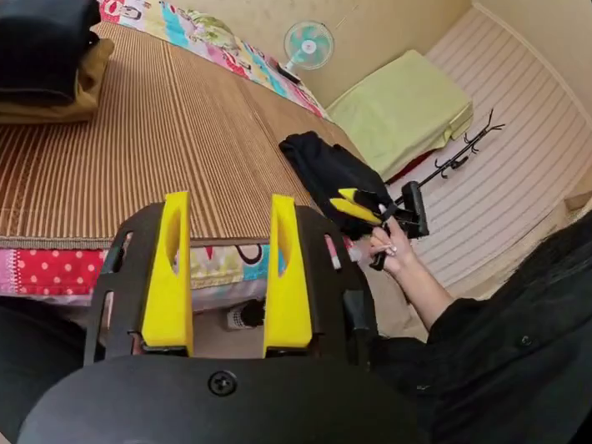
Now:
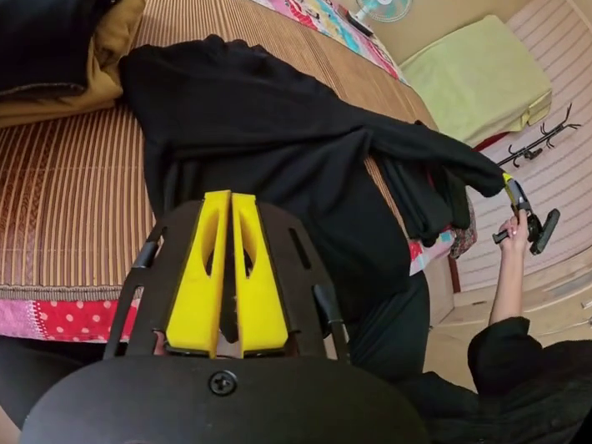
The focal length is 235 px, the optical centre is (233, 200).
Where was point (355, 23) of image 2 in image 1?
[284, 73]
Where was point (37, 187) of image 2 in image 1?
[27, 167]
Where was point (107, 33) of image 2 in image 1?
[88, 65]
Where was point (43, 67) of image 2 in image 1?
[46, 78]
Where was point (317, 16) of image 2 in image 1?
[249, 67]
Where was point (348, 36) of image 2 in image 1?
[276, 83]
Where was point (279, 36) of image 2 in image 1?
[216, 83]
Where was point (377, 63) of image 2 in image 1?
[302, 104]
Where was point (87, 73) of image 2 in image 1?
[74, 90]
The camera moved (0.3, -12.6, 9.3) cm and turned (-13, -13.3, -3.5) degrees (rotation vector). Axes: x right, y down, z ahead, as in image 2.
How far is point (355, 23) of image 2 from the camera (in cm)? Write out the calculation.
Match in image 1: (284, 73)
Lens distortion: too large to triangulate
Depth: about 118.9 cm
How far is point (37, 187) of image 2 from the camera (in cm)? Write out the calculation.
Match in image 1: (27, 167)
Lens distortion: too large to triangulate
Depth: about 24.7 cm
